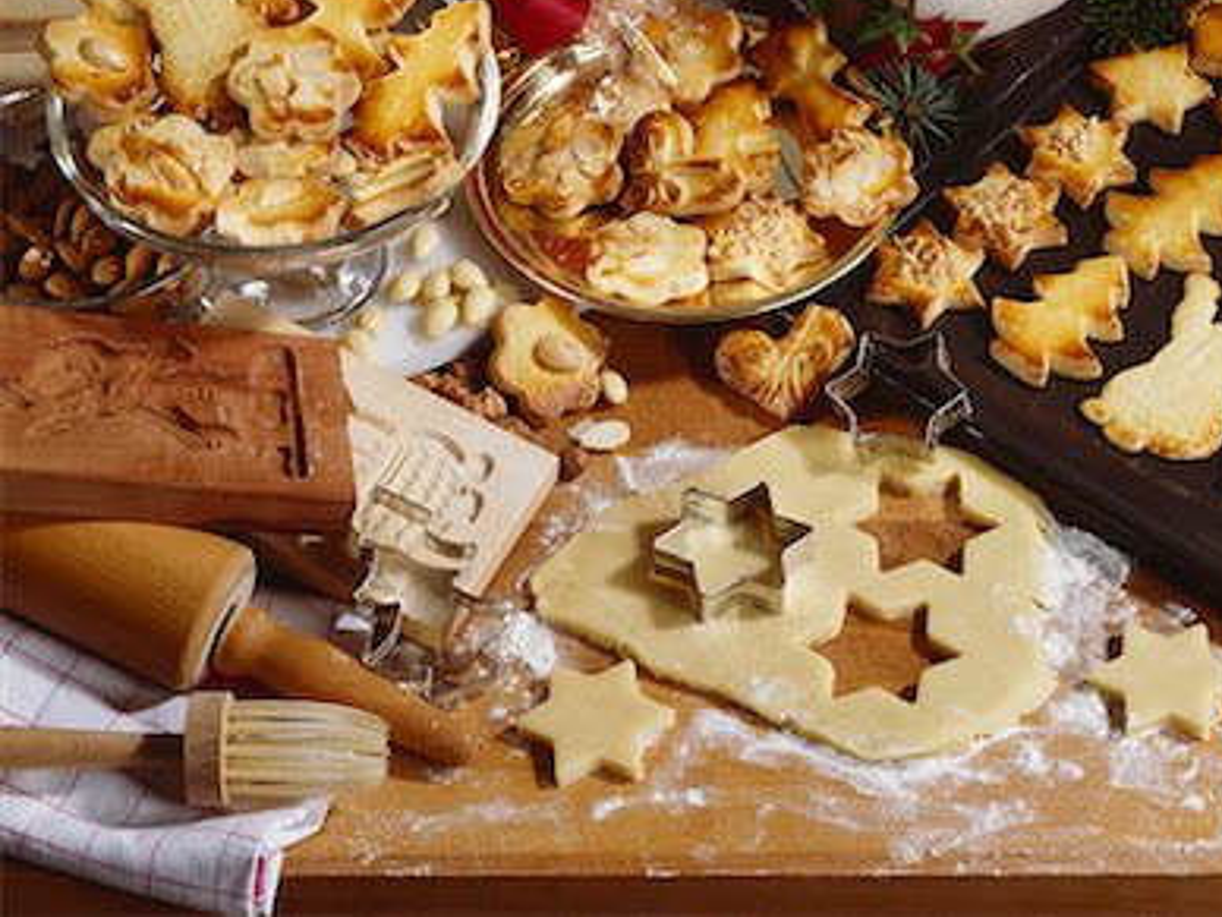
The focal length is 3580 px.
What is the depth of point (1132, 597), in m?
1.758
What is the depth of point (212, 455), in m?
1.692
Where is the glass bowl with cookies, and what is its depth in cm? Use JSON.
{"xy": [269, 89], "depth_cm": 173.3}
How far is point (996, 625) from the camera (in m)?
1.734
